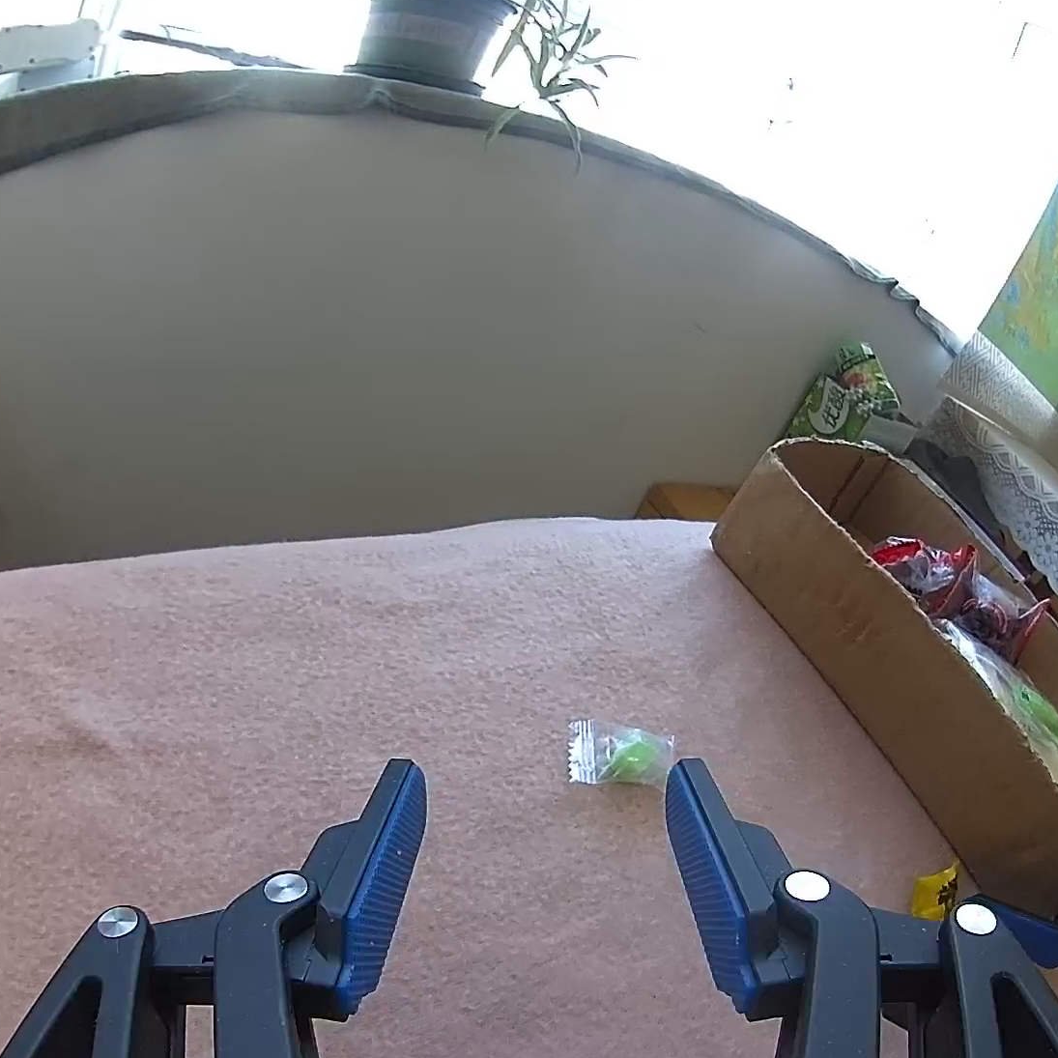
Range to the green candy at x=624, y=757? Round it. 18 cm
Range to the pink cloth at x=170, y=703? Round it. 15 cm
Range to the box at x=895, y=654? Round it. 21 cm
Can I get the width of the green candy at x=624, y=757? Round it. 2 cm
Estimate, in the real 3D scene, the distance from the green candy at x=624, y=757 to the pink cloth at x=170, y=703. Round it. 14 cm
